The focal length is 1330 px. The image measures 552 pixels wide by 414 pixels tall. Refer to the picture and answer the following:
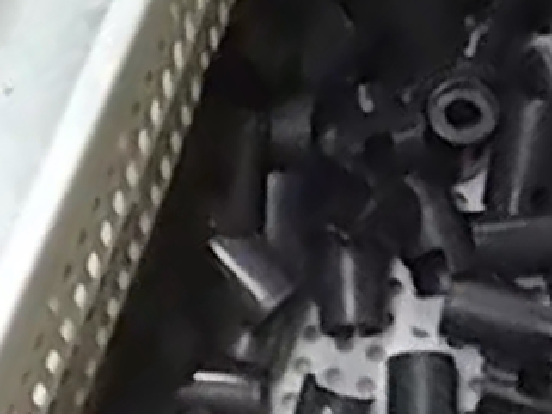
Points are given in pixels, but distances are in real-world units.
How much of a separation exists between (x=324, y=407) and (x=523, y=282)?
0.458ft

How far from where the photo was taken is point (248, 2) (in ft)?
2.484

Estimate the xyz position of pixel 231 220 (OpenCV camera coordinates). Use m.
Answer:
(-0.025, 0.008, 0.744)

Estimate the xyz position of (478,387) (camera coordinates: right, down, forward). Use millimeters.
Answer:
(119, 106, 785)

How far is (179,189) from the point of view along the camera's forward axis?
28.82 inches

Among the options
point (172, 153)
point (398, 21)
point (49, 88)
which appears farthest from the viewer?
point (398, 21)

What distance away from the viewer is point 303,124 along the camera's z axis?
0.763m

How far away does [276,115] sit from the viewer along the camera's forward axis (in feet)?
2.481

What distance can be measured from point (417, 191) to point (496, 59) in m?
0.114

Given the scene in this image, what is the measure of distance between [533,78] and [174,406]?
0.314 meters

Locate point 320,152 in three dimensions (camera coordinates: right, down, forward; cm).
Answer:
(2.6, -3.2, 76.9)

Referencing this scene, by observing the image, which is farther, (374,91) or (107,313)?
(374,91)

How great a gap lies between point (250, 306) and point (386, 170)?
0.120 m

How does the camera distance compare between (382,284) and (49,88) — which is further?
(382,284)

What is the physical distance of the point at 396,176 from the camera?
0.785m

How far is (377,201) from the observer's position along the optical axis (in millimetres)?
784

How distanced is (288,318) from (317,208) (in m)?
0.070

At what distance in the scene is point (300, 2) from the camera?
0.759 meters

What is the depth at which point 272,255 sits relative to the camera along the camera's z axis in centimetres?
75.5

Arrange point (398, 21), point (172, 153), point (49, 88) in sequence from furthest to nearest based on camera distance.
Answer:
point (398, 21) → point (172, 153) → point (49, 88)

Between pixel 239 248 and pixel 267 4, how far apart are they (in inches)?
5.49

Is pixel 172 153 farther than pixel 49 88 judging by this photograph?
Yes

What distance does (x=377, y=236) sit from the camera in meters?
0.792
